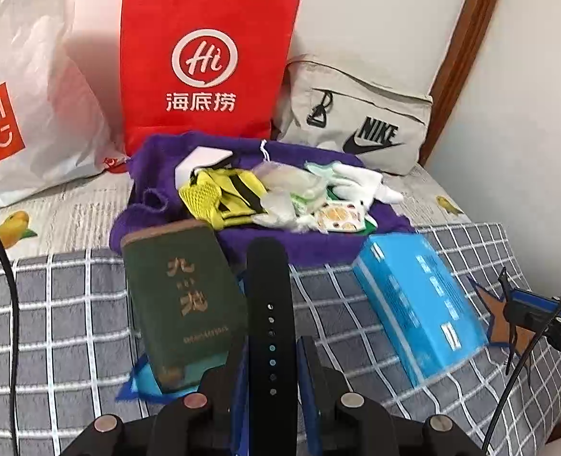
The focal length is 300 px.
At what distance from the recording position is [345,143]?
0.474 meters

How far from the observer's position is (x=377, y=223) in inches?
15.00

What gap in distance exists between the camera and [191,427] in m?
0.062

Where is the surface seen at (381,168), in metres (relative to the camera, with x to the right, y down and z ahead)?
(0.192, -0.118, 0.538)

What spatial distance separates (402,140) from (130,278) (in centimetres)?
51.3

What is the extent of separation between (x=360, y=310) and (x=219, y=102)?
12.81 inches

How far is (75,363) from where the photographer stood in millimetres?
178

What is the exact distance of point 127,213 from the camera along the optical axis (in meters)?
0.255

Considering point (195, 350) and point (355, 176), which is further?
point (355, 176)

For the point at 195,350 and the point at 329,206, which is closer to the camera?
the point at 195,350

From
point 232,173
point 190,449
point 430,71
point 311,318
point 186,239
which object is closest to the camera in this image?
point 190,449

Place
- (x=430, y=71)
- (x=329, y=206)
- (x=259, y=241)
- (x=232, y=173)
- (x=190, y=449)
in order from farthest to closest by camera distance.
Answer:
(x=430, y=71) > (x=329, y=206) > (x=232, y=173) > (x=259, y=241) > (x=190, y=449)

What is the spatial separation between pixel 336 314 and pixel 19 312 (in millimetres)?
312

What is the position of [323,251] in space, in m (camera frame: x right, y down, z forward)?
(0.046, 0.025, 0.312)

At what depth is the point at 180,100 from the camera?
36.5 centimetres

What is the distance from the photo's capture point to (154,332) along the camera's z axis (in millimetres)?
166

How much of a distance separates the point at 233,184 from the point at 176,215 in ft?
0.263

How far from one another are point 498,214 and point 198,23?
0.733 meters

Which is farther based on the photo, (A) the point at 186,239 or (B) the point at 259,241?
(A) the point at 186,239

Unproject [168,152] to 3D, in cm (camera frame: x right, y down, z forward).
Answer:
(-15.7, -11.2, 39.2)

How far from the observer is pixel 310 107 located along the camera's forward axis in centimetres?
44.9

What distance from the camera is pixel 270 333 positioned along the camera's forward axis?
118 mm

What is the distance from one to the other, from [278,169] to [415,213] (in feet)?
0.826
